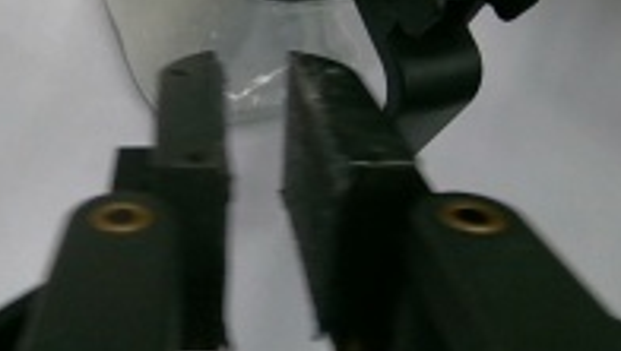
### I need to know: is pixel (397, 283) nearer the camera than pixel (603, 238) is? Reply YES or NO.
YES

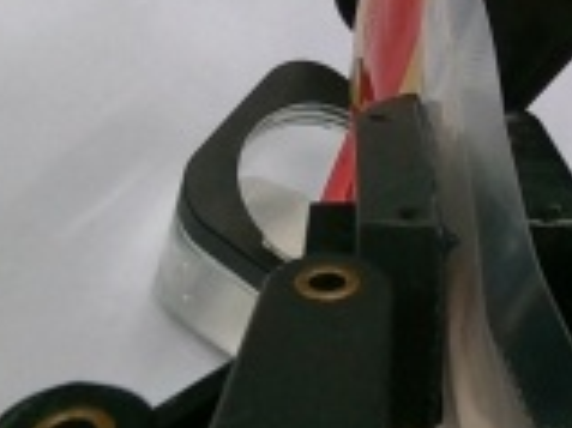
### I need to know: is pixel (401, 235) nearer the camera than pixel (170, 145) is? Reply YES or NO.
YES

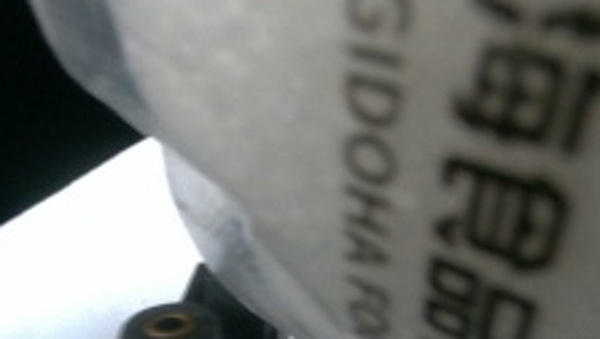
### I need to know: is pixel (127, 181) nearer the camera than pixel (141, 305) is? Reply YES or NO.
NO

